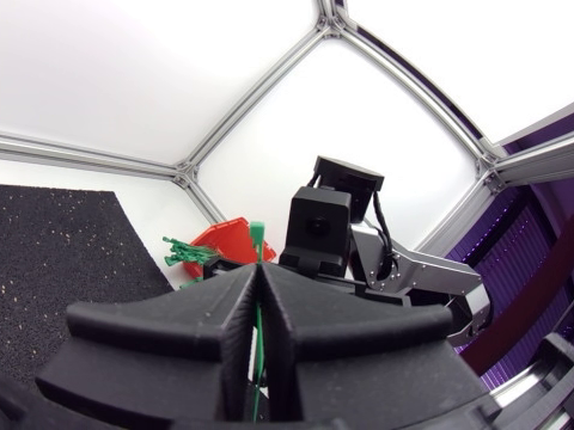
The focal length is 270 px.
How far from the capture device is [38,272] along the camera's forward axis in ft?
0.826

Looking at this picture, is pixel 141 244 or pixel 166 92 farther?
pixel 166 92

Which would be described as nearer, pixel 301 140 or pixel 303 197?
pixel 303 197

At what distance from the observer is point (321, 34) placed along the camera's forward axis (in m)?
0.745

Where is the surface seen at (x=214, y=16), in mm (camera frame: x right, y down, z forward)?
(-155, -454, 481)

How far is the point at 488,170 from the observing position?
633 mm

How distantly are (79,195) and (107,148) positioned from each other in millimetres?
203

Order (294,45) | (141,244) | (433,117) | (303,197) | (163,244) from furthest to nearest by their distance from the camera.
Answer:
(294,45)
(433,117)
(163,244)
(141,244)
(303,197)

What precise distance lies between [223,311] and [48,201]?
49.3 cm

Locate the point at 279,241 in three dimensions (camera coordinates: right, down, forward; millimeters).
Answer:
(-24, 84, 844)

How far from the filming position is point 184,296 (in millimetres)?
58

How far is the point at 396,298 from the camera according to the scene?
0.188m

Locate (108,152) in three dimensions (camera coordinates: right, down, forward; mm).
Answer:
(-449, -154, 564)

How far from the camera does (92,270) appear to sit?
1.139 feet

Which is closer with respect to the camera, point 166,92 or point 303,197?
point 303,197

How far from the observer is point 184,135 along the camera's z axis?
771 mm

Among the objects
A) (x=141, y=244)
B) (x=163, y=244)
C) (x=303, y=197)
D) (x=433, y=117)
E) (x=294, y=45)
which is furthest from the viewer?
(x=294, y=45)

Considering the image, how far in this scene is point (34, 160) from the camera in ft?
1.163

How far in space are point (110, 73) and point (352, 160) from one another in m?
0.676

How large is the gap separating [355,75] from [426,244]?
553 millimetres

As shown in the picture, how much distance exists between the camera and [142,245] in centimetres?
49.6

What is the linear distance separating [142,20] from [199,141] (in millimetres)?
498

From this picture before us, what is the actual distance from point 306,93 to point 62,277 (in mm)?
805
